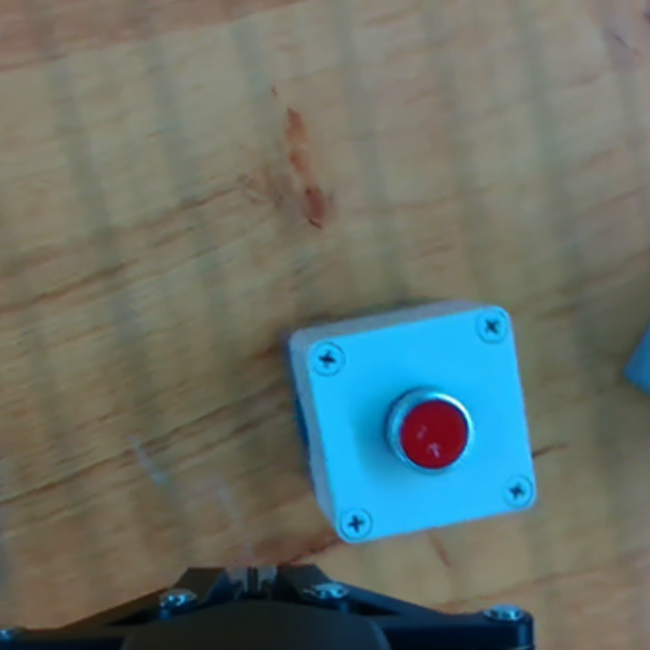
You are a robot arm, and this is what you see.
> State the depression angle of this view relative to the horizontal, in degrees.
78
